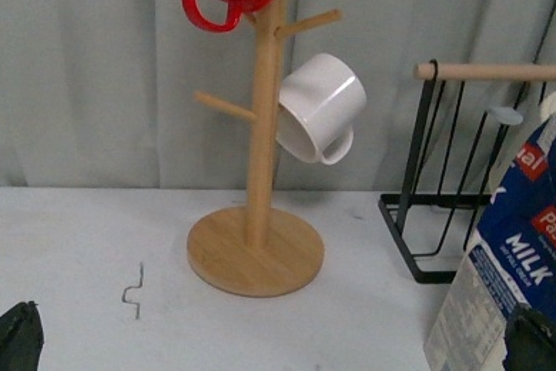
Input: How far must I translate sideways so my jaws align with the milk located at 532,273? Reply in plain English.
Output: Something like 18.1 cm right.
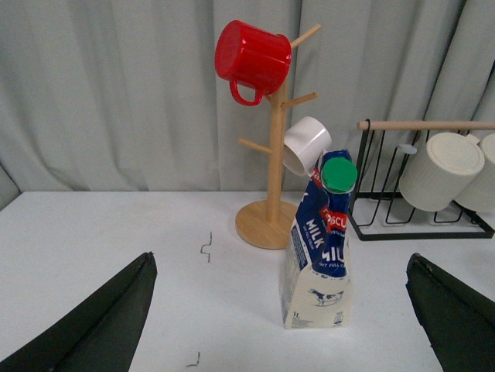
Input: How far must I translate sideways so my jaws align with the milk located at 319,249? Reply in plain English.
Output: Something like 6.2 cm right.
